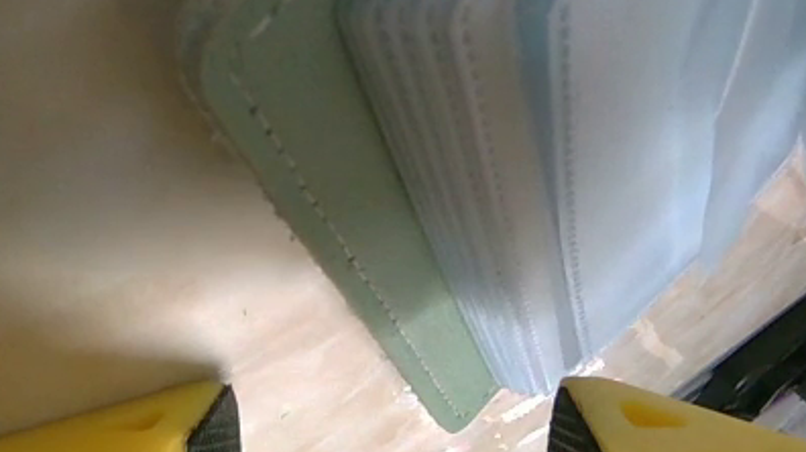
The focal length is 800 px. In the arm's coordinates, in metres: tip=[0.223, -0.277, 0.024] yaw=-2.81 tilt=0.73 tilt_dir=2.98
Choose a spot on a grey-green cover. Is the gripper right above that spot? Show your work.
Grey-green cover: pixel (328, 131)
Where the gripper would land: (330, 336)
Gap right in the image ≈ -0.003 m
Gap up in the image ≈ 0.046 m
Image right, in the arm's axes = (cos(yaw), sin(yaw)) = (cos(-2.81), sin(-2.81)) = (-0.946, -0.326)
Image up, in the arm's axes = (-sin(yaw), cos(yaw)) = (0.326, -0.946)
Move = gap right × image right + gap up × image up = -0.003 × (-0.946, -0.326) + 0.046 × (0.326, -0.946) = (0.018, -0.043) m
Goal = tip + move = (0.223, -0.277) + (0.018, -0.043) = (0.241, -0.320) m
Distance to move = √(0.018² + (-0.043)²) = 0.047 m
Lined up (within 0.02 m)? 0.047 ≥ 0.02, so no
